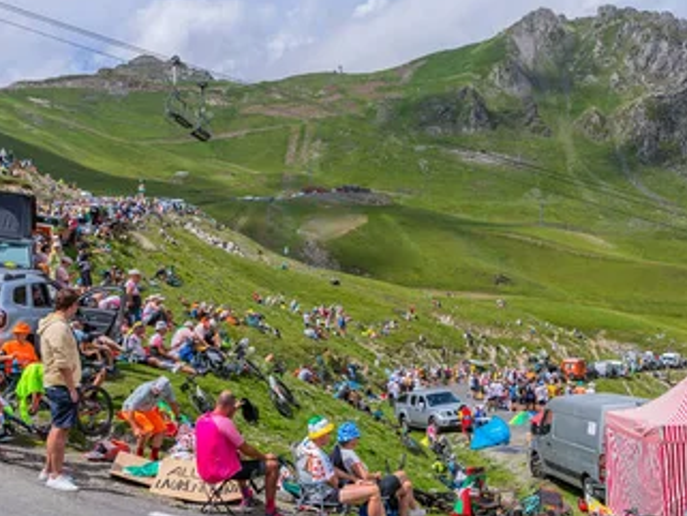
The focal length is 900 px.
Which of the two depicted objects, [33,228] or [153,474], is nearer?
[153,474]

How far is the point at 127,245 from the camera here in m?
47.3

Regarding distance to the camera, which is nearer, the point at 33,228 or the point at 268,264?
the point at 33,228

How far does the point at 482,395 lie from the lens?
45.6 metres

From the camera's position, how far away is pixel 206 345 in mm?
22438

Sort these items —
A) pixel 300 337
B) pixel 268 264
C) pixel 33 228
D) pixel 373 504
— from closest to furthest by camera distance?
pixel 373 504 → pixel 33 228 → pixel 300 337 → pixel 268 264

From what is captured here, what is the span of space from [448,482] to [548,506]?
31.4 ft

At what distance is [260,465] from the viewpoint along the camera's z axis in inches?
482

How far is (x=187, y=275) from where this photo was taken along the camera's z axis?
152ft

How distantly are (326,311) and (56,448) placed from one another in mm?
40845

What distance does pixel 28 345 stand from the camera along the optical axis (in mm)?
14531

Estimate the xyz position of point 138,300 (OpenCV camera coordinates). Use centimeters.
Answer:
(-595, 126, 2668)

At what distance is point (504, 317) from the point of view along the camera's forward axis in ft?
227

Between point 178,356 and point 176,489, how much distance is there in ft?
31.0

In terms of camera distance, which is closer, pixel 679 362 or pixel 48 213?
pixel 48 213

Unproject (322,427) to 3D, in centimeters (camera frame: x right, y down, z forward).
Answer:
(-28, 228, 1209)

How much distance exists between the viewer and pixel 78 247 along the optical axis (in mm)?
39609

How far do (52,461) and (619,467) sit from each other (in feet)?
41.4

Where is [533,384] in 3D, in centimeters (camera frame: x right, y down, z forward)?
(1034, 686, 4805)

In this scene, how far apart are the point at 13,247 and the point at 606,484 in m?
15.6

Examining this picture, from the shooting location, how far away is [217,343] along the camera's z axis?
23573 millimetres

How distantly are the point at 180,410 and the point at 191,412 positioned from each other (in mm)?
293

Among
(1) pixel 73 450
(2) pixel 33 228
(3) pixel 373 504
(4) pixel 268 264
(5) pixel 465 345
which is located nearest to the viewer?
(3) pixel 373 504
